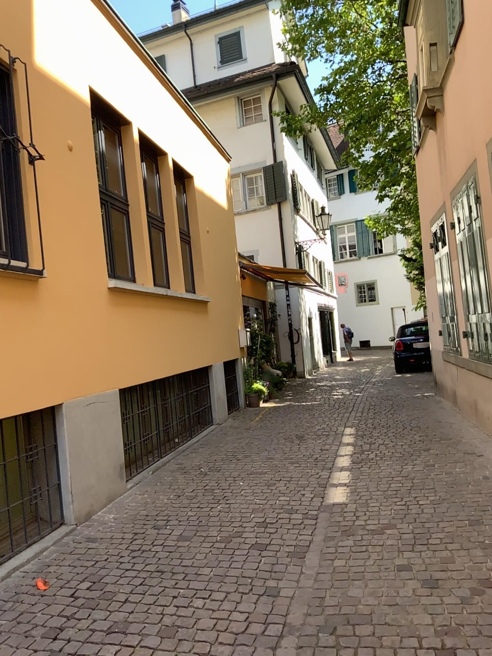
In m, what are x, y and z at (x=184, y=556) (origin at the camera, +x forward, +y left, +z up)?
(3.73, 0.43, -1.57)

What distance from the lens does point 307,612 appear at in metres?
2.89

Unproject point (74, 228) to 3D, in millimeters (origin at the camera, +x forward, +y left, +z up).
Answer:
(4969, 1572, 892)

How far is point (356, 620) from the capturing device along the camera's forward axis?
109 inches

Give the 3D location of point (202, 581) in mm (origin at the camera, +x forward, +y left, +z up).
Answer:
(3340, 273, -1564)

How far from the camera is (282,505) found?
15.2ft

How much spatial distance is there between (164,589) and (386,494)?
2.14 m

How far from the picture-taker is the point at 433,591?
116 inches

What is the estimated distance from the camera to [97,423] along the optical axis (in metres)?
4.98

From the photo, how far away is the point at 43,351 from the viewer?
428 cm

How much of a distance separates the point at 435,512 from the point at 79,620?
2.56 metres

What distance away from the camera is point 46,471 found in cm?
443

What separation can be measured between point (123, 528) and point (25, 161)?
3003 mm

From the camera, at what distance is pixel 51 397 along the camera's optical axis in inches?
170

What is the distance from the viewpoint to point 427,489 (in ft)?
15.0

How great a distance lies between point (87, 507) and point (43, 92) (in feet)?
11.8
